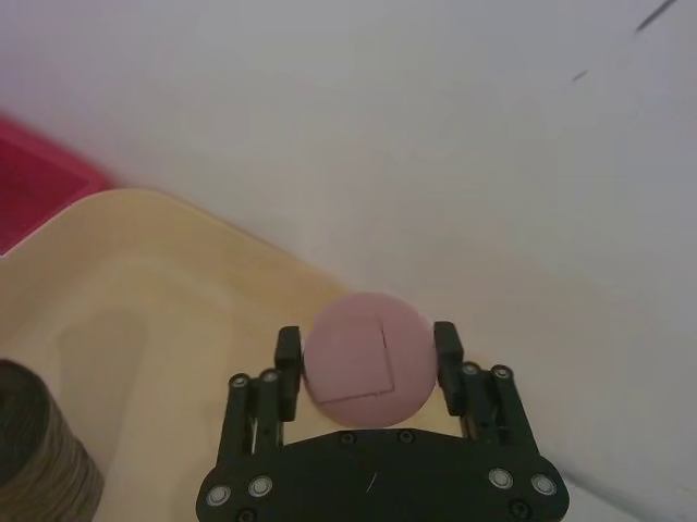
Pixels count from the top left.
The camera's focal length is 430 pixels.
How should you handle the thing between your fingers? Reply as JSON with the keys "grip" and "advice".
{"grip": "gentle, from opposite sides", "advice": "Keep both fingers centred on its rounded sides so it doesn't slip out."}

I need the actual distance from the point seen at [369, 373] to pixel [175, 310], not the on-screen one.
0.244 meters

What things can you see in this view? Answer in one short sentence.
I can see a black gripper, a round pink object, a beige tray, part of a red container, a ridged grey-brown cylinder and a white surface.

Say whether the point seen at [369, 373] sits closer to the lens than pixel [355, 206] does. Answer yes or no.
yes

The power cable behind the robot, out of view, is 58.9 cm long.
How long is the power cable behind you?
The power cable is 58.9 cm long.

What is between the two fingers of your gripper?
A round pink object

